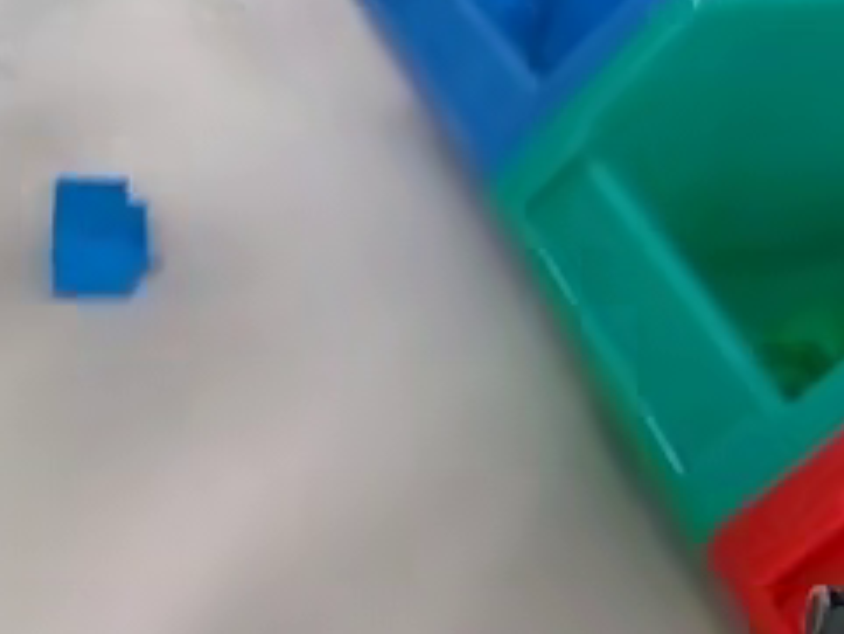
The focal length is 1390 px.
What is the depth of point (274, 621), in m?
0.271
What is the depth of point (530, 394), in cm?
32.0
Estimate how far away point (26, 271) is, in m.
0.351
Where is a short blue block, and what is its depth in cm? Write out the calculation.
Pixel: (103, 257)
Edge pixels: (101, 180), (101, 295)
Apparent size = 295 - 180 = 115 px
True size ≈ 2.9 cm
Depth = focal length × true size / apparent size = 1390 × 2.9 / 115 = 35.1 cm
